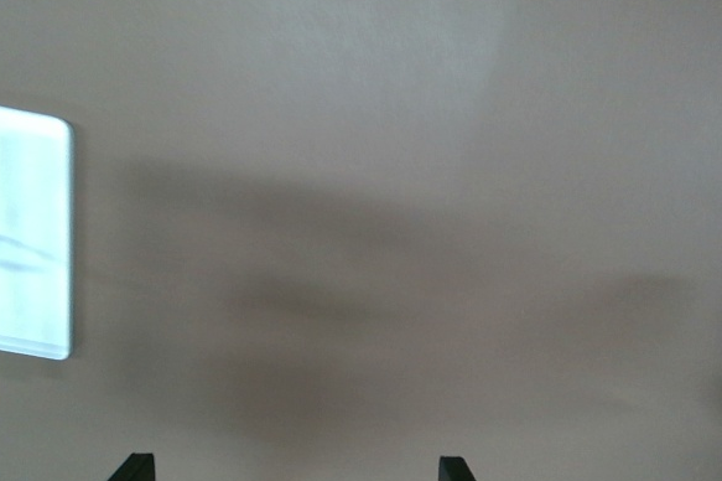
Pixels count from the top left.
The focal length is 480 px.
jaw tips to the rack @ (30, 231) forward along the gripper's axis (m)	0.29
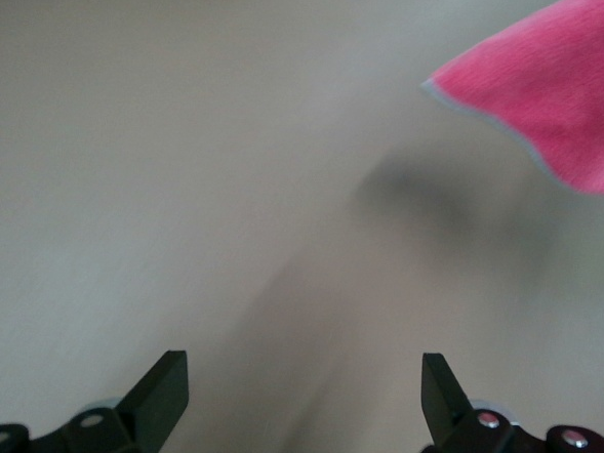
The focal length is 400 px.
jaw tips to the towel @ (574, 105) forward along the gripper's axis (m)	0.10
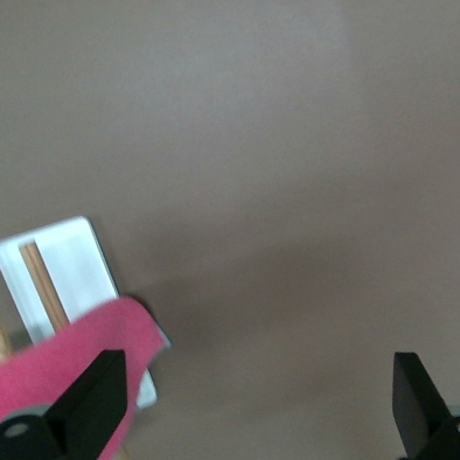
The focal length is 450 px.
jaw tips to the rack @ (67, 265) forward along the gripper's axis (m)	0.34
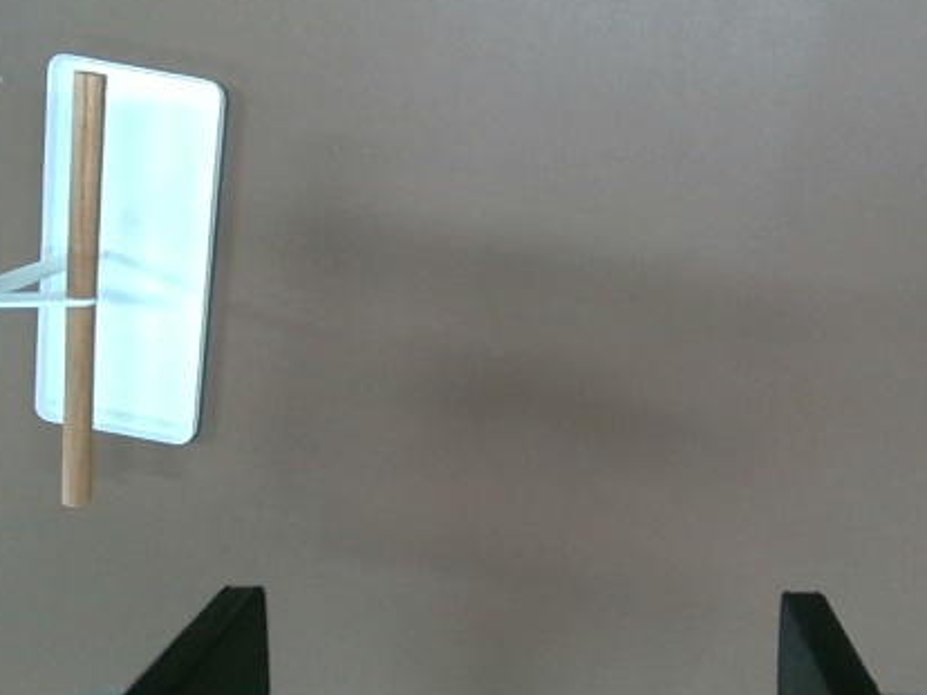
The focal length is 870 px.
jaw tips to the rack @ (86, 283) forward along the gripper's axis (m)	0.29
